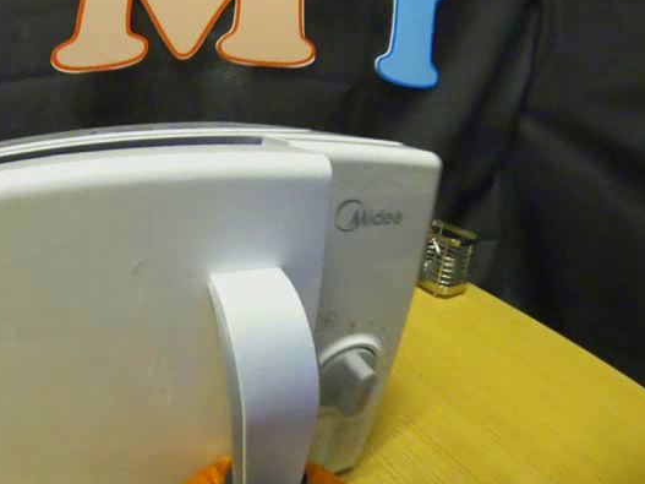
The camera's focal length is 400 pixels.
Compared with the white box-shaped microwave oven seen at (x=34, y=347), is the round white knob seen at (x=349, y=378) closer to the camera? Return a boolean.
False
